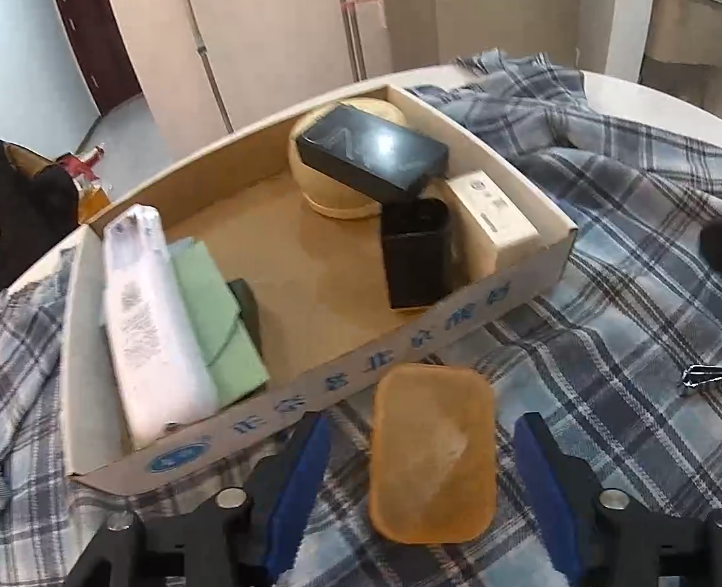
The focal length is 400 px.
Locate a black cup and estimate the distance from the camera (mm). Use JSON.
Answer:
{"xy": [415, 251], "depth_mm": 165}

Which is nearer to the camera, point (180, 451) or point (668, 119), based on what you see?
point (180, 451)

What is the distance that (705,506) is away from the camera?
0.330ft

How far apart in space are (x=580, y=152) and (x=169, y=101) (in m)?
1.503

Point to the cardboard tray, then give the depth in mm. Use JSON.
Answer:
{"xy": [356, 359], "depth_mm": 144}

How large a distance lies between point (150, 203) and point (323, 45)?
1355mm

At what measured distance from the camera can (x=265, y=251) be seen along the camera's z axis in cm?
23.4

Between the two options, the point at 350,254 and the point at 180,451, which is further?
the point at 350,254

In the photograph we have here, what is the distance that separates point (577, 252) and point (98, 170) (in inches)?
121.13

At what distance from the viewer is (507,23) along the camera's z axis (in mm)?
957

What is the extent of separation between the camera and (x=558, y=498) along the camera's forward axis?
0.227 feet

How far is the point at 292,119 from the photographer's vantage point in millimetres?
256

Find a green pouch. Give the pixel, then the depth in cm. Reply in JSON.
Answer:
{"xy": [219, 320], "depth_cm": 17.2}

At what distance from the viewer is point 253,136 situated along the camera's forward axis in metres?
0.253

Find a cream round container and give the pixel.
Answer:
(333, 182)

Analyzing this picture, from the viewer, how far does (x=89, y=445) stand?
0.140 metres

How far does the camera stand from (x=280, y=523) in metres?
0.071

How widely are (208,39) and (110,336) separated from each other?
1417 millimetres

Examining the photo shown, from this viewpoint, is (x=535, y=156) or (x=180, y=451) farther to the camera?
(x=535, y=156)

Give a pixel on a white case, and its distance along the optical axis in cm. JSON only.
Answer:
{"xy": [150, 320], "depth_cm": 15.5}

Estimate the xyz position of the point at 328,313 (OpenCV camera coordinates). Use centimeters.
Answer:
(-1.6, 1.0, 19.9)

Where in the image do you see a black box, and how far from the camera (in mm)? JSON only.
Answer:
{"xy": [373, 153], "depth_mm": 173}

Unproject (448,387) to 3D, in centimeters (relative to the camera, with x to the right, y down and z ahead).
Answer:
(2.9, 3.2, 13.3)
